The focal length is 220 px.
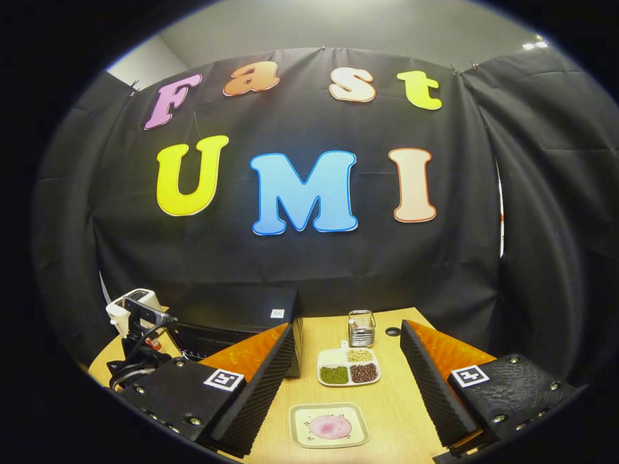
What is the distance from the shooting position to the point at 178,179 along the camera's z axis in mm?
652

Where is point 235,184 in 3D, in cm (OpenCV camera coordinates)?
(-24.9, -17.6, 66.4)

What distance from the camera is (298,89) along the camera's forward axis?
2.088 feet

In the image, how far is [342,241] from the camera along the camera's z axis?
689mm

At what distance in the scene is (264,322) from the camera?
41.5 cm

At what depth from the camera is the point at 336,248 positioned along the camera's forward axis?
2.268 feet

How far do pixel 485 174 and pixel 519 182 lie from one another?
162 mm

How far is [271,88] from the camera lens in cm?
63.2

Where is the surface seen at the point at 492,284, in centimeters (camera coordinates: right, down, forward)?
(77.7, 25.9, 63.8)

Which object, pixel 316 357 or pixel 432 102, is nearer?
pixel 316 357

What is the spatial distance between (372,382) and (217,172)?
2.717ft

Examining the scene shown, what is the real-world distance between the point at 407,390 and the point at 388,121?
0.952 meters

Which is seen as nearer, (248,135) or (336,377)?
(336,377)

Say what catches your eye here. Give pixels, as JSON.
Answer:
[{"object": "plate", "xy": [329, 425]}]

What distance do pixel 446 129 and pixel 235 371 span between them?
0.998 m

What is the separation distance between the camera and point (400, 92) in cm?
64.6

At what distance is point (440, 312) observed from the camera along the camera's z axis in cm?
69.0

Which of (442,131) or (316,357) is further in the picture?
(442,131)
